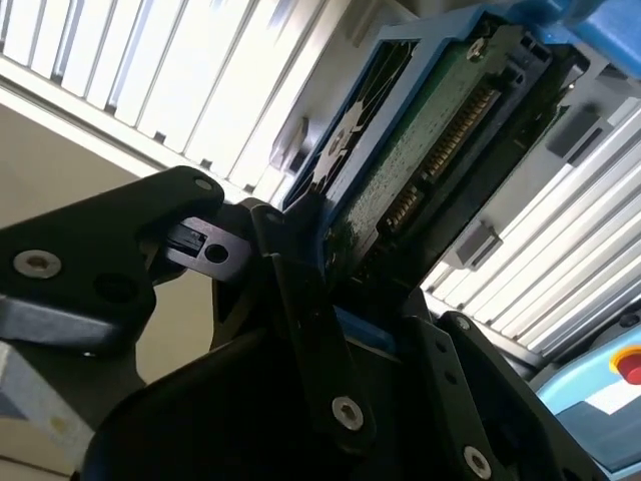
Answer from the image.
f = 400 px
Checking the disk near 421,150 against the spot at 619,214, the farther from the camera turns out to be the spot at 619,214.
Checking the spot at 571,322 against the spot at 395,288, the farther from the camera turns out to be the spot at 571,322.
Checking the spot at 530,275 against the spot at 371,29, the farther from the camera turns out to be the spot at 530,275.
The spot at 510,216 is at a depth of 13.2 in.
